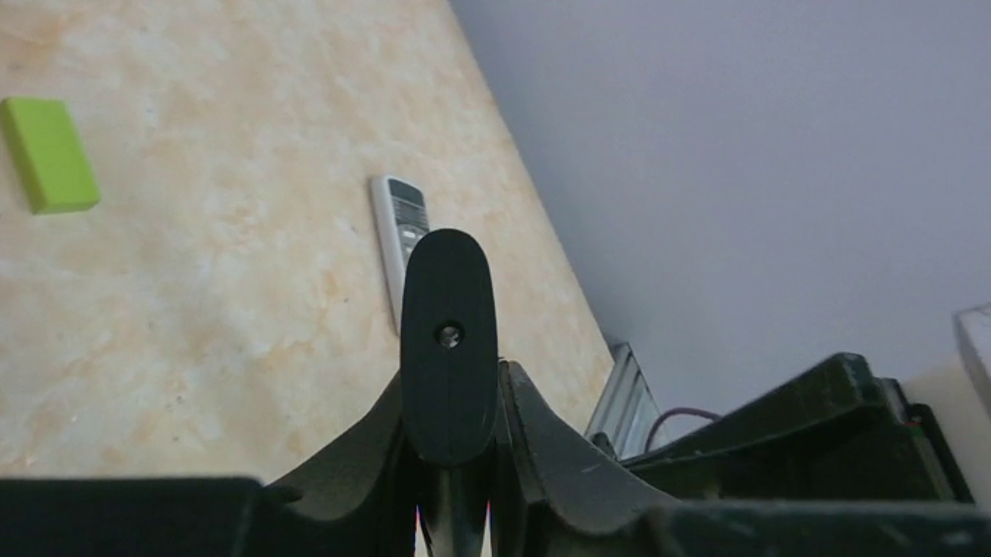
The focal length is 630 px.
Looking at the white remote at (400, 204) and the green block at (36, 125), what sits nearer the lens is the green block.
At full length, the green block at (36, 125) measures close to 54 millimeters.
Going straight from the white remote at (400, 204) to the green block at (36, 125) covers 257 millimeters.
